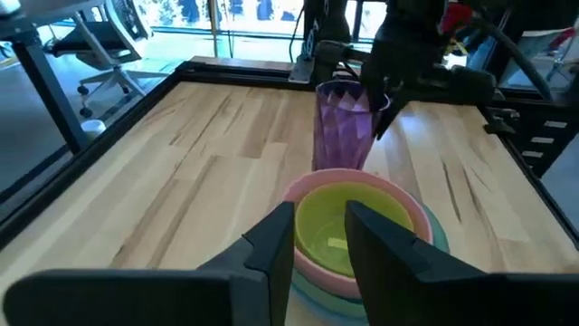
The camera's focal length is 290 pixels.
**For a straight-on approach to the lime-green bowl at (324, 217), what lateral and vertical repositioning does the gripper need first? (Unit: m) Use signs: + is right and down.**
+0.026, +0.116

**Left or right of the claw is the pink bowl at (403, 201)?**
right

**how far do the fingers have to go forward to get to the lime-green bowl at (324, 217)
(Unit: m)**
0.202

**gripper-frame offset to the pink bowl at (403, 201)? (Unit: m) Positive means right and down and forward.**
+0.110, +0.089, +0.190

